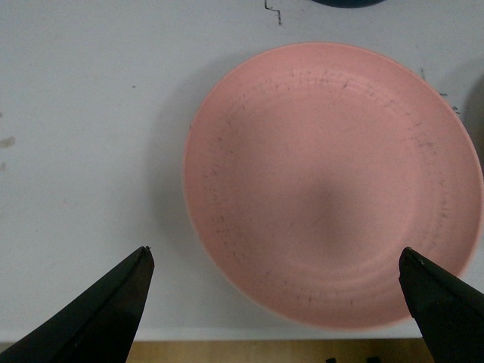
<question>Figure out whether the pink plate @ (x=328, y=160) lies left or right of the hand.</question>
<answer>right</answer>
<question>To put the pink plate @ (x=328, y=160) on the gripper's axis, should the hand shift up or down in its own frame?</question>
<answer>down</answer>
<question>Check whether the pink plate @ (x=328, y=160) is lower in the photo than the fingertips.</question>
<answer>no</answer>
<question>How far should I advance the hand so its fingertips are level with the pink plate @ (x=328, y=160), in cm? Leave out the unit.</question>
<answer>15.1</answer>
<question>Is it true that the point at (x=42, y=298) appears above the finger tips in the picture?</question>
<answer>no</answer>
